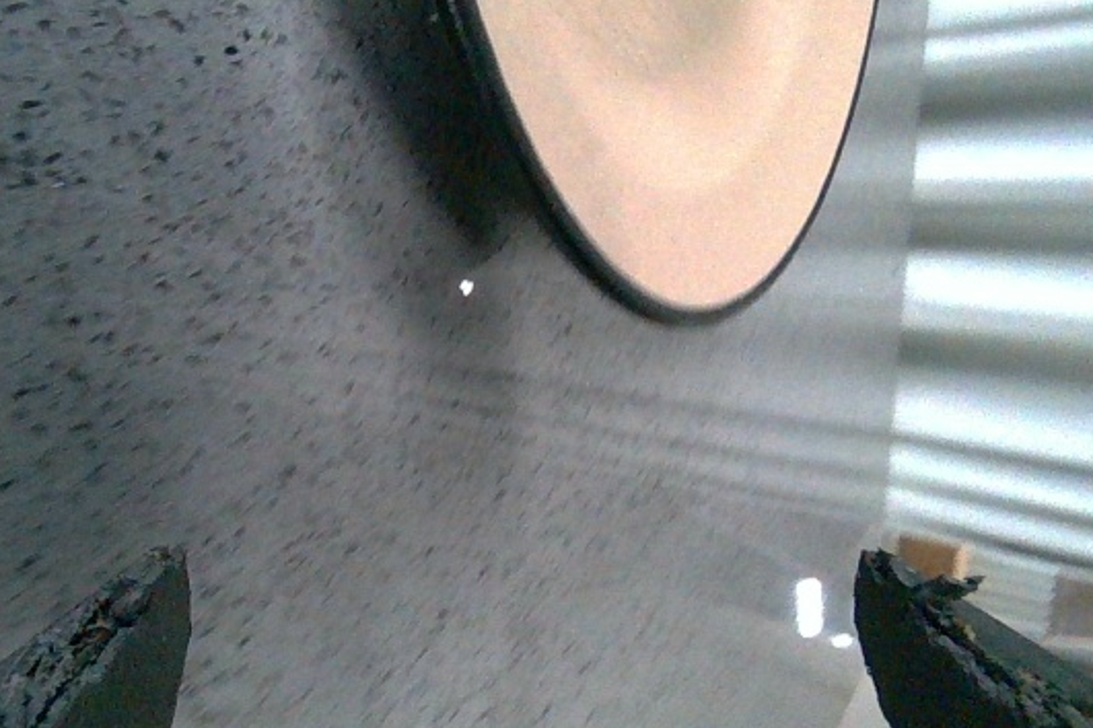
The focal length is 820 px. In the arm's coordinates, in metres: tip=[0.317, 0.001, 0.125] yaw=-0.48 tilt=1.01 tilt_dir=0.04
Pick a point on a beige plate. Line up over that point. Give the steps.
Beige plate: pixel (670, 38)
Going straight down, the gripper lands at: (177, 500)
Gap right in the image: about 0.119 m
Gap up in the image: about 0.101 m
Image right, in the arm's axes = (cos(yaw), sin(yaw)) = (cos(-0.48), sin(-0.48)) = (0.887, -0.462)
Image up, in the arm's axes = (-sin(yaw), cos(yaw)) = (0.462, 0.887)
Move = gap right * image right + gap up * image up = 0.119 * (0.887, -0.462) + 0.101 * (0.462, 0.887) = (0.152, 0.035) m
New position = tip + move = (0.317, 0.001) + (0.152, 0.035) = (0.469, 0.036) m
Distance to move = sqrt(0.152^2 + 0.035^2) = 0.156 m
Lined up before the move (within 0.02 m)? 0.156 >= 0.02, so no
